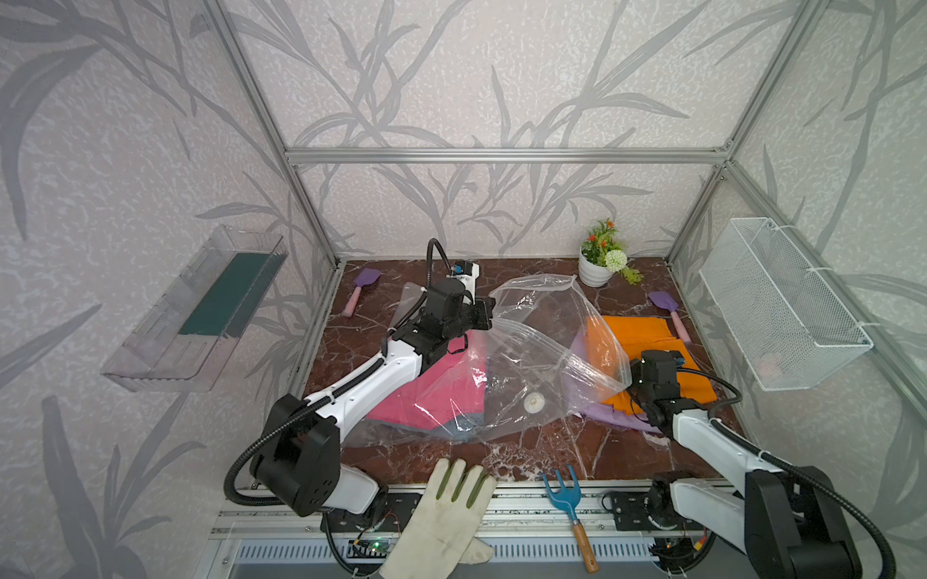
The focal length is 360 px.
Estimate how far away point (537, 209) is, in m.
1.133
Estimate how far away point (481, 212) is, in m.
1.134
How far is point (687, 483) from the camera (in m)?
0.620
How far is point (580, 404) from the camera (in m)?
0.750
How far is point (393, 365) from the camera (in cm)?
54.4
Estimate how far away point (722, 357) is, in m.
1.031
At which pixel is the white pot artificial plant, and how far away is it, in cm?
(601, 256), 103.9 cm
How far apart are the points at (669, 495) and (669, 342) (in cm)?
42.4
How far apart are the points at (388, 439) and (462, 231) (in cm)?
67.1
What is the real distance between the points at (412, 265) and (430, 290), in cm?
62.3
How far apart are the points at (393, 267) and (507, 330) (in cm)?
57.5
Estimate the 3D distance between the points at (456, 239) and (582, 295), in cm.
54.3
